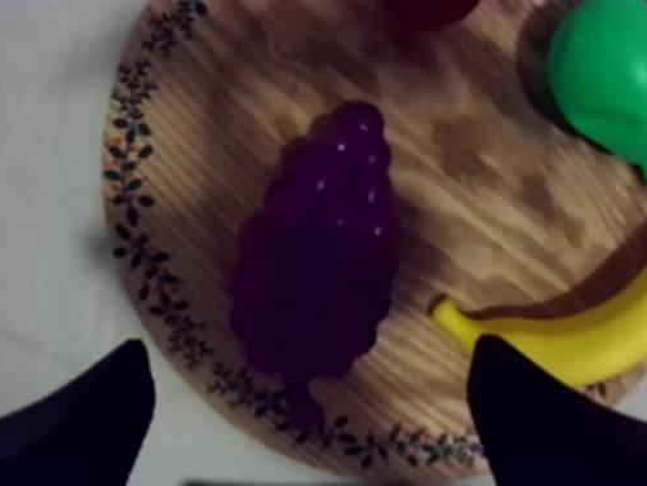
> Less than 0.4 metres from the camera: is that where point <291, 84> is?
yes
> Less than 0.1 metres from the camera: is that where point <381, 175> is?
no
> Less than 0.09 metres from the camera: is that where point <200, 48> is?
no
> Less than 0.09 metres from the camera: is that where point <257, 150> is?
no
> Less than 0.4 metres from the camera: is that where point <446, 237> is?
yes
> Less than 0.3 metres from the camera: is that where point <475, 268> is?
yes
